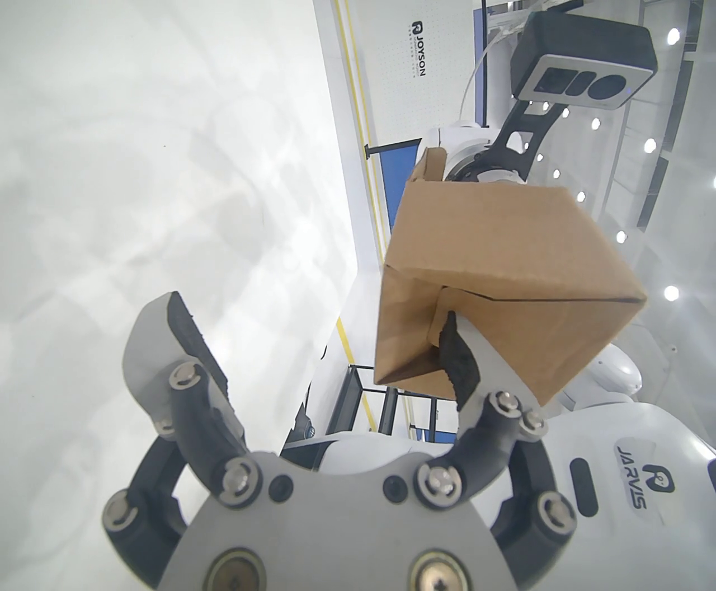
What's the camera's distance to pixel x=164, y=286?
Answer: 222 mm
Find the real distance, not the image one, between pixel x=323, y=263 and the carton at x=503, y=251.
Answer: 457 mm
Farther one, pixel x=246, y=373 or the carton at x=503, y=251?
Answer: Pixel x=246, y=373
